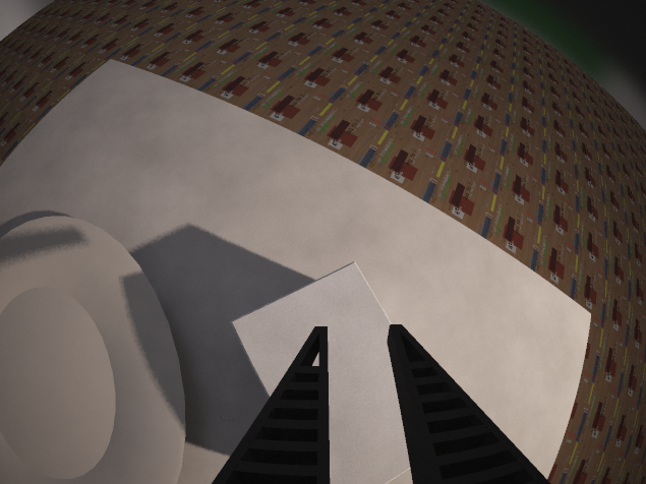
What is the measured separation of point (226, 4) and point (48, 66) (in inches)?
57.08

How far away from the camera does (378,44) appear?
1704 millimetres

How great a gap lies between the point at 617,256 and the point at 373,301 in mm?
2161

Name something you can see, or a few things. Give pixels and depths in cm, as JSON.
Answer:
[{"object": "plate", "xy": [82, 363], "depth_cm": 14.5}, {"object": "box", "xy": [352, 370], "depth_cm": 12.5}]

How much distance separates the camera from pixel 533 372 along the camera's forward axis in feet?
0.602

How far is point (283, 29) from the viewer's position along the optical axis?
65.06 inches

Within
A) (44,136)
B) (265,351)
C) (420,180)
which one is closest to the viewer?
(265,351)

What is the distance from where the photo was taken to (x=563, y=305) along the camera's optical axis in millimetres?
209

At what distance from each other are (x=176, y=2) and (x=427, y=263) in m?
2.785

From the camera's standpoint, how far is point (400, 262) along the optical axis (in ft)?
0.674

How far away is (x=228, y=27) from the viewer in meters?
1.619

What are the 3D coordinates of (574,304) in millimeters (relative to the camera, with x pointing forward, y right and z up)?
(211, 226, -56)

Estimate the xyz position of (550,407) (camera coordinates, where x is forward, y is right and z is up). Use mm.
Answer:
(173, 179, -130)

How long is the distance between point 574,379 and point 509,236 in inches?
48.43

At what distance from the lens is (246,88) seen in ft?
4.523

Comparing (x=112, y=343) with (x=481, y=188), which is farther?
(x=481, y=188)

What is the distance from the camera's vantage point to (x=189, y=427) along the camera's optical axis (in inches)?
5.79

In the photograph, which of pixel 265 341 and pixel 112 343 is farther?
pixel 112 343
